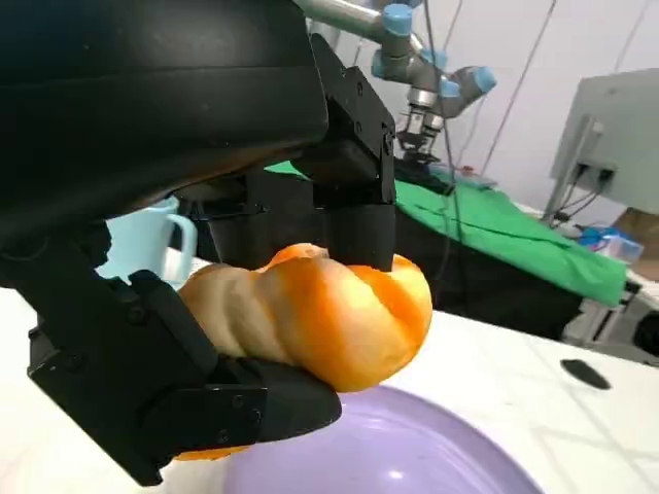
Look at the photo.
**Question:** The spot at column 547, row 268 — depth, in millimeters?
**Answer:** 723 mm

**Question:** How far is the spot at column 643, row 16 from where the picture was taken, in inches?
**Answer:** 65.4 in

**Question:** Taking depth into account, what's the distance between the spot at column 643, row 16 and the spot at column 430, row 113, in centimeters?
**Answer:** 129.0 cm

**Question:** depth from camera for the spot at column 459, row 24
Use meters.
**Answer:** 1.747 m

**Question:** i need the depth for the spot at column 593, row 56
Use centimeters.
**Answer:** 173.4 cm

